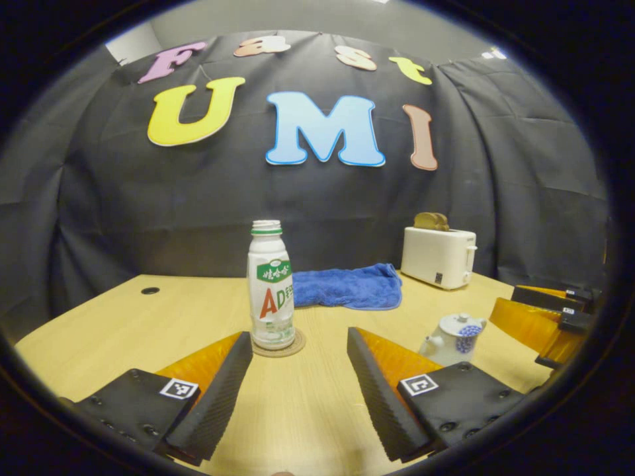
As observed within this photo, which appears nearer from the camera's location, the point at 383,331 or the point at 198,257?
the point at 383,331

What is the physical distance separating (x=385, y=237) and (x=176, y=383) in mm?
617

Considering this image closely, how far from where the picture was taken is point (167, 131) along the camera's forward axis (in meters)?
0.445

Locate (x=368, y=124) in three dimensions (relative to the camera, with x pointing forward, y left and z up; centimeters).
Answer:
(54.2, -16.5, 38.6)

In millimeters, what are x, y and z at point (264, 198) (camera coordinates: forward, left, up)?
(532, 137, 118)

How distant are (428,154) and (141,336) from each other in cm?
87.9

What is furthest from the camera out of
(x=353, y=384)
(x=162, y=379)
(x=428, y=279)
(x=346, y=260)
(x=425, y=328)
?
(x=346, y=260)

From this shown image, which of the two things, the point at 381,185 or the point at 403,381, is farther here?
the point at 381,185

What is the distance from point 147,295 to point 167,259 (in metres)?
0.156

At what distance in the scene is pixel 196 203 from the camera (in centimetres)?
49.6

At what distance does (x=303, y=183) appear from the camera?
1.797 ft

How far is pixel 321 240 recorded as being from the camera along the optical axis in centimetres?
57.1

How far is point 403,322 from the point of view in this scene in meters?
0.308

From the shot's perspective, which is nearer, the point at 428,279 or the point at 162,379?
the point at 162,379

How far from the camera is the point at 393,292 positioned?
0.416 meters

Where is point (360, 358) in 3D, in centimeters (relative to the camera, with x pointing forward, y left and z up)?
(10.2, -2.7, -7.8)

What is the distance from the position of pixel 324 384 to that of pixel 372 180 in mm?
560

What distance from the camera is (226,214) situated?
516 millimetres

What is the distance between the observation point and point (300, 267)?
56.6 cm

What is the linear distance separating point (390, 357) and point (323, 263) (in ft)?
1.599

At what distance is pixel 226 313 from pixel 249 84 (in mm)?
727

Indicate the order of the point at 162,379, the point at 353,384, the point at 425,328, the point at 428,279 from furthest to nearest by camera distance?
the point at 428,279 → the point at 425,328 → the point at 353,384 → the point at 162,379

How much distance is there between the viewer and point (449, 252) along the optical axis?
1.388ft
